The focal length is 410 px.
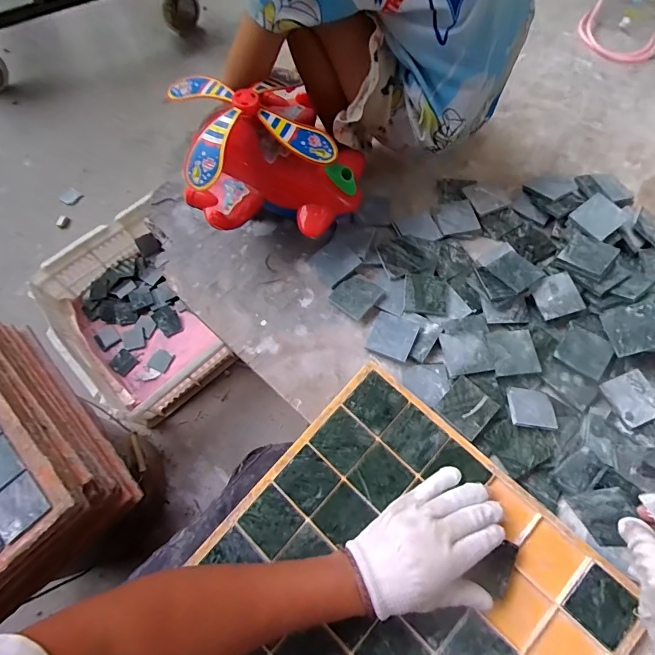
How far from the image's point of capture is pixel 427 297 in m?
0.478

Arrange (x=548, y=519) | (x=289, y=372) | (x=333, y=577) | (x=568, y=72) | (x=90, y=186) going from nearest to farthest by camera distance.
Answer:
1. (x=333, y=577)
2. (x=548, y=519)
3. (x=289, y=372)
4. (x=568, y=72)
5. (x=90, y=186)

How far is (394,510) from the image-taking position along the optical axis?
0.373 metres

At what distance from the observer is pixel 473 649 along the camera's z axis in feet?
1.153

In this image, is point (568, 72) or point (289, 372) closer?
point (289, 372)

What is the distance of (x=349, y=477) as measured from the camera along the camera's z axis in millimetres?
412

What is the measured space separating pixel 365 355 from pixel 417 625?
0.830 ft

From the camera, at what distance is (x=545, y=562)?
14.48 inches

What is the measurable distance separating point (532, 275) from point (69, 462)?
1.804 ft

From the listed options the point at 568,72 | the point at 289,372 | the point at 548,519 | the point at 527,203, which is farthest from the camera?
the point at 568,72

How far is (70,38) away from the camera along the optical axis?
0.913 meters

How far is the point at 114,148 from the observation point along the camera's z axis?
0.919 m

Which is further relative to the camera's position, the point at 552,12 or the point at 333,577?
the point at 552,12

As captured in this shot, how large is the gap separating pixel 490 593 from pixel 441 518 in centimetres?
7.6

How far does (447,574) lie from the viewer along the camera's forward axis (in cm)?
33.3

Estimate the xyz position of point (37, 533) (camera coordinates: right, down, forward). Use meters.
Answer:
(-0.274, 0.194, 0.390)

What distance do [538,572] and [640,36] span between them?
2.568 ft

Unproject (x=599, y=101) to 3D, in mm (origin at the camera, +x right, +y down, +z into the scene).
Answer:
(400, -333, 609)

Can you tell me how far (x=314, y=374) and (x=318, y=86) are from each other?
313mm

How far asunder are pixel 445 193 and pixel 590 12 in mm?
434

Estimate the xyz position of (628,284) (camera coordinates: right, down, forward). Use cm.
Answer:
(32.9, -4.7, 45.2)

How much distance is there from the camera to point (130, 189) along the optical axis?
0.988 meters
